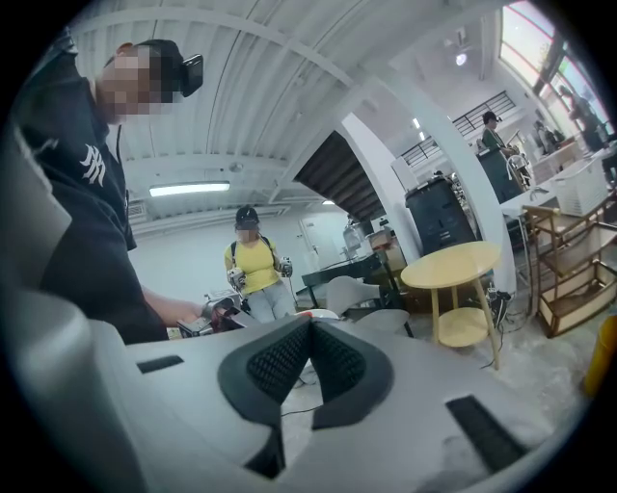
| z offset the surface at [221, 302] from the surface at [215, 353] (millimetres) | 209 |
| the surface at [187, 315] depth value (millimetres) | 228 |
| the surface at [214, 308] range from camera (millimetres) | 242 |
| the surface at [385, 338] depth estimate (millimetres) | 69 |
| straight-line distance the surface at [187, 315] to the surface at [319, 342] (millimetres) | 305 |
| 3D distance between the surface at [228, 303] and the surface at [385, 338] (millimetres) | 305 |
